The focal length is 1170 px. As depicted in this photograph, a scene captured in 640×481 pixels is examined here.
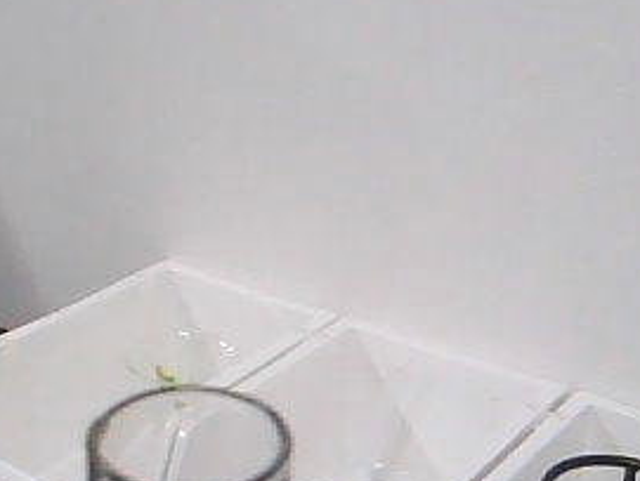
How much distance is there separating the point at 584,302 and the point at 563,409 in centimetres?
6.3

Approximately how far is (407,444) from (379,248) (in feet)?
0.434

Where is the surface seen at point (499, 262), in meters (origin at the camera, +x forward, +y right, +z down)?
(0.722, 0.107, 0.014)

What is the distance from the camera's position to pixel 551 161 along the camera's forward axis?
0.687m

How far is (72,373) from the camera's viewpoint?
0.787 m

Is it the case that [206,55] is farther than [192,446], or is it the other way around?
[206,55]

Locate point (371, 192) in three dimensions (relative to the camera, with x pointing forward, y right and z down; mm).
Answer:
(757, 33, -31)

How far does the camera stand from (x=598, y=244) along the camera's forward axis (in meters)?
0.687

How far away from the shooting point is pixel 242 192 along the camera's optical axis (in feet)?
2.674

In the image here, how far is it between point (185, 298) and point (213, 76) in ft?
0.553

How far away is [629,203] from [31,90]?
0.465 m

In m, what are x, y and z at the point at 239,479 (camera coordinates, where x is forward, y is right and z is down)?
(0.110, -0.008, 0.023)

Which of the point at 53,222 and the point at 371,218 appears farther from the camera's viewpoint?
the point at 53,222

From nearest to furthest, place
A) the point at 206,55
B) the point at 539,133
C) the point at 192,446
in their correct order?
the point at 192,446 < the point at 539,133 < the point at 206,55

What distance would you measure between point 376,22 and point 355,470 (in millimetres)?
295

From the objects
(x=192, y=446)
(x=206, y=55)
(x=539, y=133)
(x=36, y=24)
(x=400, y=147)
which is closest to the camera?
(x=192, y=446)

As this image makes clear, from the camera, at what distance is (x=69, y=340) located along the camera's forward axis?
781mm

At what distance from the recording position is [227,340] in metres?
0.839

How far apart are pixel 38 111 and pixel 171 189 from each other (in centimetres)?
13.9

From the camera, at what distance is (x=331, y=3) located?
0.734 meters

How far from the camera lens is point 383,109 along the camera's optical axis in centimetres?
73.5

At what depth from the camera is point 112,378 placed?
0.822m
